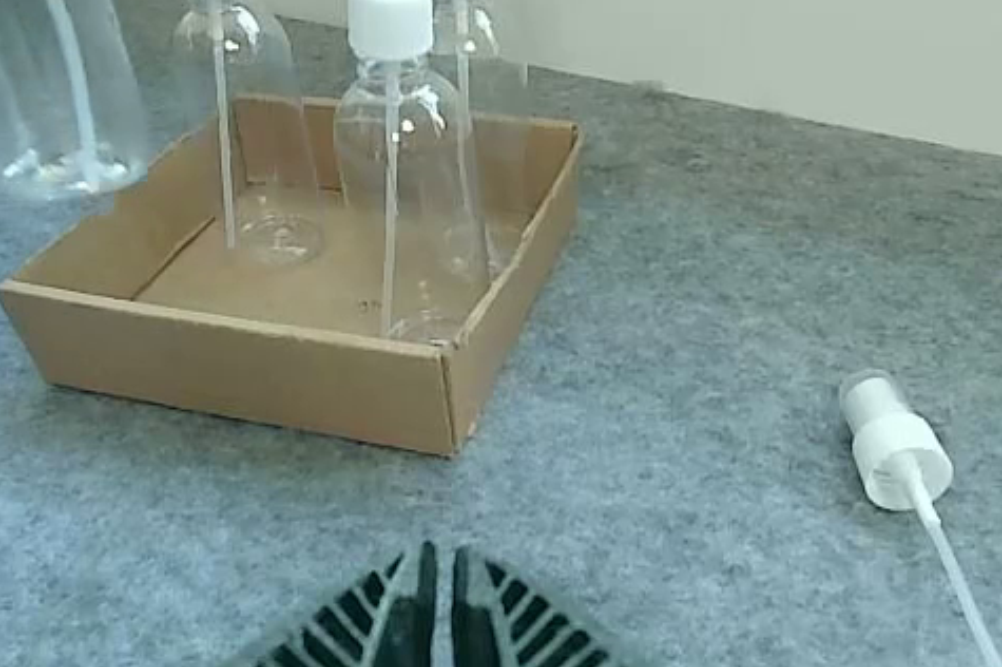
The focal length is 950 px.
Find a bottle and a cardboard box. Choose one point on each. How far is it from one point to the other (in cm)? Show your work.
Bottle: at (403, 129), depth: about 26.4 cm
Cardboard box: at (136, 309), depth: about 28.6 cm
Difference across the image: about 9.6 cm
Depth difference = 28.6 - 26.4 = 2.2 cm
Distance = sqrt(difference across the image^2 + depth difference^2) = sqrt(9.6^2 + 2.2^2) = 9.8 cm
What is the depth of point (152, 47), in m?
0.558
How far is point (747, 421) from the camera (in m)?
0.295
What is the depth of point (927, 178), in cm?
40.1
